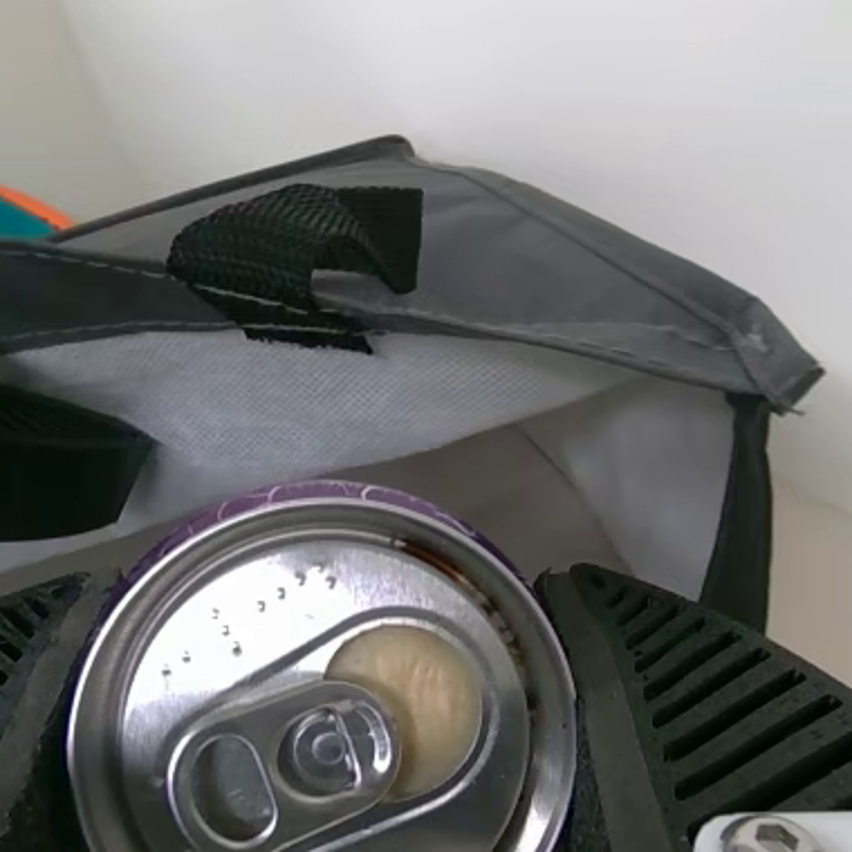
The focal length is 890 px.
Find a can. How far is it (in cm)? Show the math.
Location: (315, 828)
Opposite edges: (80, 810), (566, 667)
Size in the image = sqrt((566 - 80)^2 + (810 - 667)^2) = 507 px
True size: about 5.5 cm
Distance from the camera = focal length * true size / size in the image = 890 * 5.5 / 507 = 9.7 cm
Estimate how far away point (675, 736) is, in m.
0.085
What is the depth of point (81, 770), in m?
0.094
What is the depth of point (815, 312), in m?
0.368
